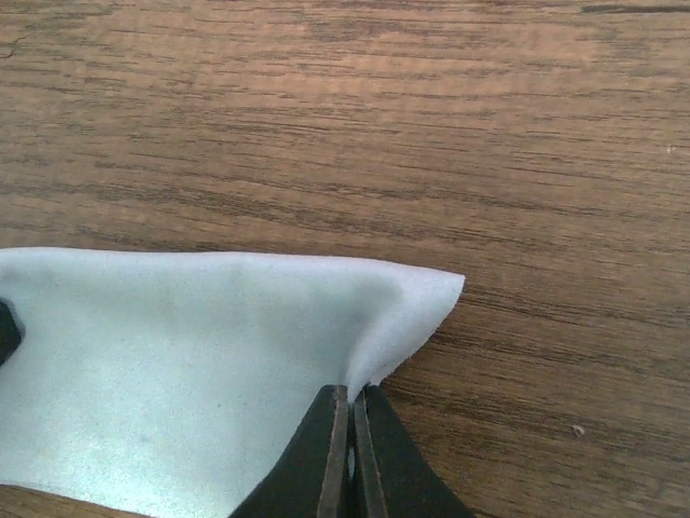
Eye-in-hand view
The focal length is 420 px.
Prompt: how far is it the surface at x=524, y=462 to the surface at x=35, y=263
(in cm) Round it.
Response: Just about 14 centimetres.

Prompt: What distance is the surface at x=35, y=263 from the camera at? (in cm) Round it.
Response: 12 centimetres or so.

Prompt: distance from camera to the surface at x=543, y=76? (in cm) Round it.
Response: About 10 centimetres.

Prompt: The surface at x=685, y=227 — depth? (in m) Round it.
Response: 0.09 metres, roughly.

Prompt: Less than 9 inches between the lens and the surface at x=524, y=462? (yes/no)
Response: Yes.

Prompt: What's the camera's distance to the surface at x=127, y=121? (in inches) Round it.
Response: The surface at x=127, y=121 sits about 5 inches away.

